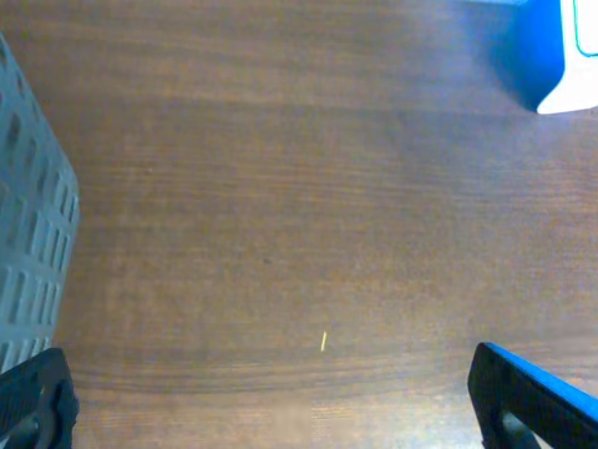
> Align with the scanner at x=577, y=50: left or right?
right
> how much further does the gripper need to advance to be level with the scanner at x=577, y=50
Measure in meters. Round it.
0.34
